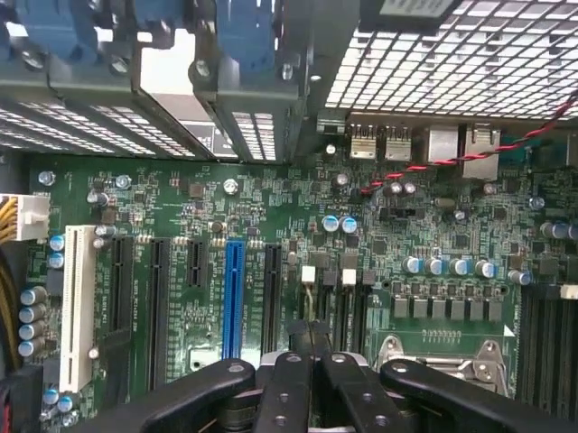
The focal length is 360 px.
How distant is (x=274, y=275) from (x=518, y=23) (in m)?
0.142

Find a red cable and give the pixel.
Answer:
[452,161]

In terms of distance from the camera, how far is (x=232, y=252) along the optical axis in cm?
18.6

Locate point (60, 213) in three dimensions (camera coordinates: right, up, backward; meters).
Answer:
(-0.125, 0.004, -0.193)

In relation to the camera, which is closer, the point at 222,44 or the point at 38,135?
the point at 222,44

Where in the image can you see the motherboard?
(271,207)

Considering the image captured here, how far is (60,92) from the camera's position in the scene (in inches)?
3.60

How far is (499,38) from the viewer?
3.51 inches

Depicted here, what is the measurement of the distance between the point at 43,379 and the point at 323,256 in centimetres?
16.5

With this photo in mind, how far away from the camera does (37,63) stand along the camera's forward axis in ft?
0.275

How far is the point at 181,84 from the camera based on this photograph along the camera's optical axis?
9.1cm

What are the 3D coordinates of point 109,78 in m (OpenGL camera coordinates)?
(-0.044, 0.035, -0.086)

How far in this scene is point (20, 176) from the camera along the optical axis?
0.624 feet

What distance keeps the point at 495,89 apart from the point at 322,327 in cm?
11.1

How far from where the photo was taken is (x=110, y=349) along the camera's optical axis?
17.1cm

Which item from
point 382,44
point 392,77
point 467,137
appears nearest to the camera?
point 382,44

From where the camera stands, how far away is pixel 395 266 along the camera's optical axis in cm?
19.7

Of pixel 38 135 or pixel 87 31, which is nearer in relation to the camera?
pixel 87 31

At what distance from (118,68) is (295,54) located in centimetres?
4.2
